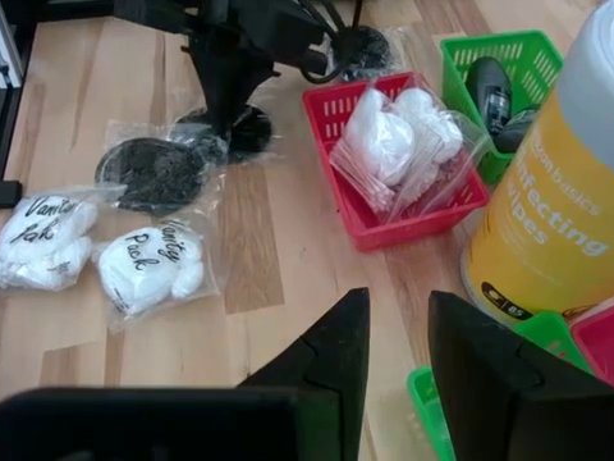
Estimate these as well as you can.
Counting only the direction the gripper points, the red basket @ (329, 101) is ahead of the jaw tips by 11.7 in.
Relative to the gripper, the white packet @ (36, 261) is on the left.
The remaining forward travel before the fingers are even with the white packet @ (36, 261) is 7.1 in.
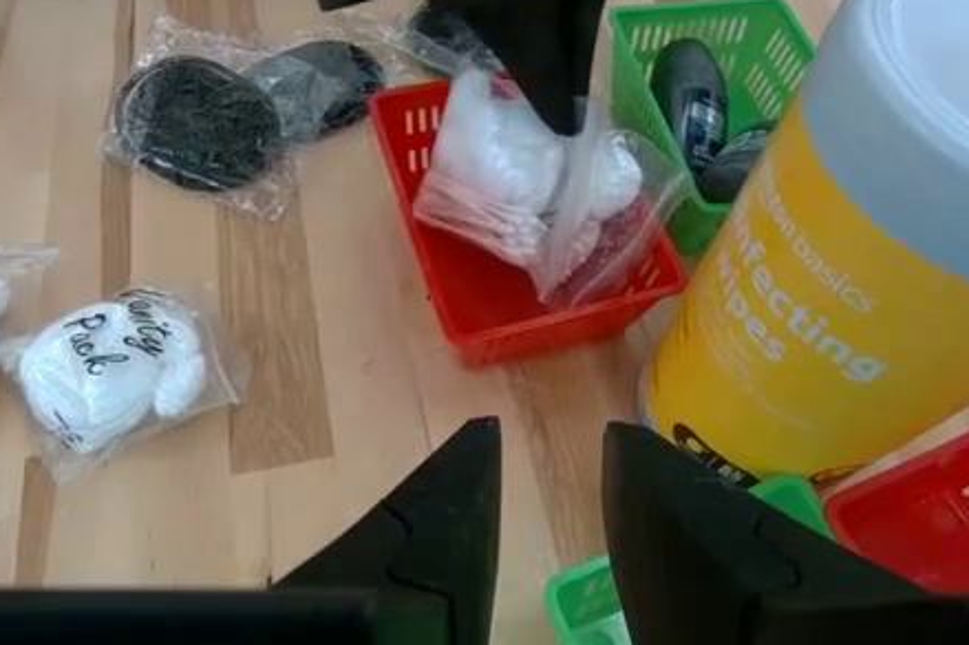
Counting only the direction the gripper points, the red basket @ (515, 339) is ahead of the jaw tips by 7.7 in.
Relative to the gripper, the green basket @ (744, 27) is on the right.
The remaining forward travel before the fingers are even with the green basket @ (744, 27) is 14.8 in.
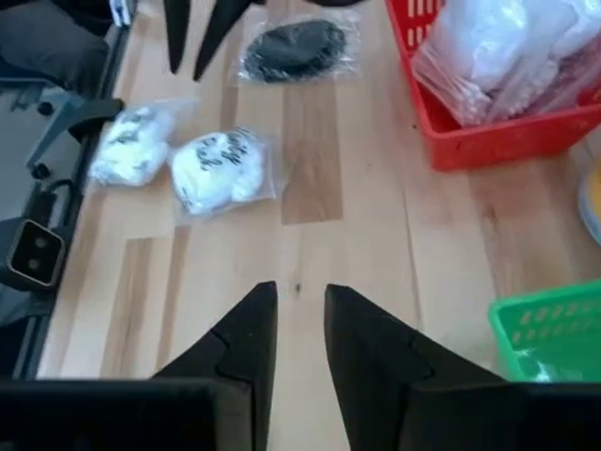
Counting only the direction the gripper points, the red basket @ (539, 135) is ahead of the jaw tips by 6.1 in.
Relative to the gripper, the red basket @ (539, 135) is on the right.
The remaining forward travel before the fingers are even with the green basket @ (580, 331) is 3.3 in.
